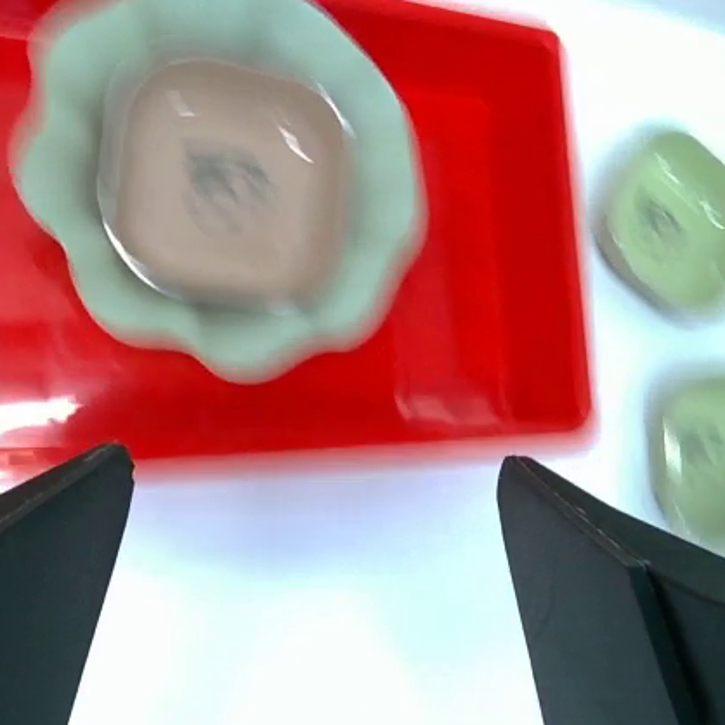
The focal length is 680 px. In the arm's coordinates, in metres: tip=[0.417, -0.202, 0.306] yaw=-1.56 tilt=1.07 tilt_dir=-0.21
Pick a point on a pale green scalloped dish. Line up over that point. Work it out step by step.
Pale green scalloped dish: pixel (193, 13)
Where the gripper would land: (167, 473)
Error right in the picture ≈ 0.001 m
Error up in the picture ≈ 0.260 m
Picture right, in the arm's axes = (cos(yaw), sin(yaw)) = (cos(-1.56), sin(-1.56)) = (0.011, -1.000)
Picture up, in the arm's axes = (-sin(yaw), cos(yaw)) = (1.000, 0.011)
Move = error right * picture right + error up * picture up = 0.001 * (0.011, -1.000) + 0.260 * (1.000, 0.011) = (0.260, 0.002) m
New position = tip + move = (0.417, -0.202) + (0.260, 0.002) = (0.677, -0.200) m
Length of the move = sqrt(0.260^2 + 0.002^2) = 0.260 m
Lined up already (within 0.02 m)? 0.260 >= 0.02, so no
